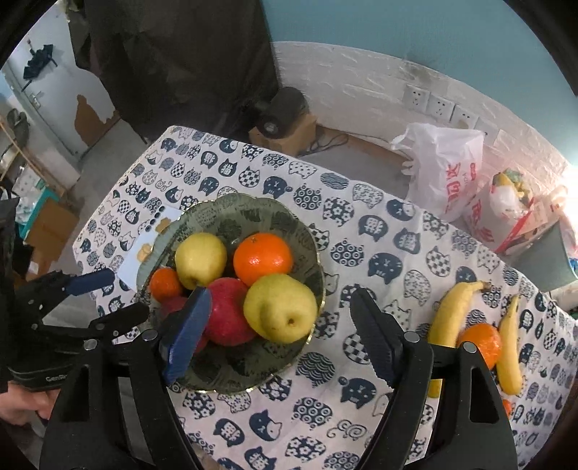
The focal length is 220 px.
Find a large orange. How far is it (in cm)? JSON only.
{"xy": [262, 255], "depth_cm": 23.3}
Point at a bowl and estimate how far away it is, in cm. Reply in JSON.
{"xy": [235, 216], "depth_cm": 33.0}
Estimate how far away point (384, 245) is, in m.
0.246
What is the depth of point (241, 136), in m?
0.808
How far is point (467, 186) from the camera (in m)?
0.485
